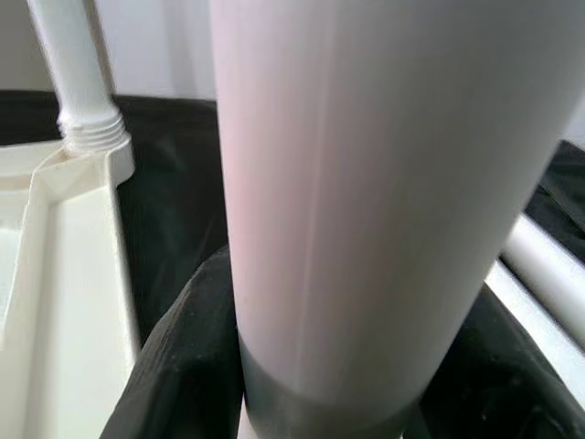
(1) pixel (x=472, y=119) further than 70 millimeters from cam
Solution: No
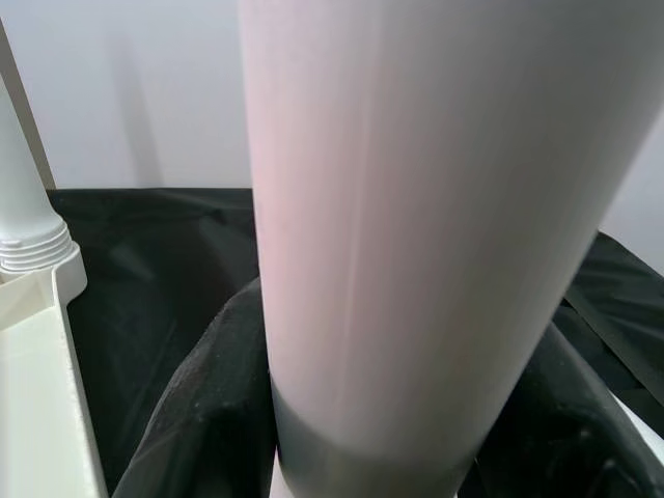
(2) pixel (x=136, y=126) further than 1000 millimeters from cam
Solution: No
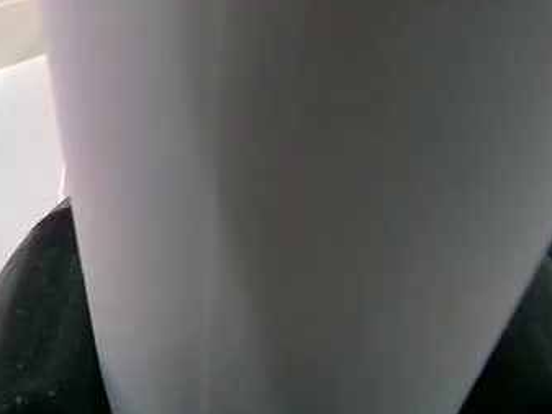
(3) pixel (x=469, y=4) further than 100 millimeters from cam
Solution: No
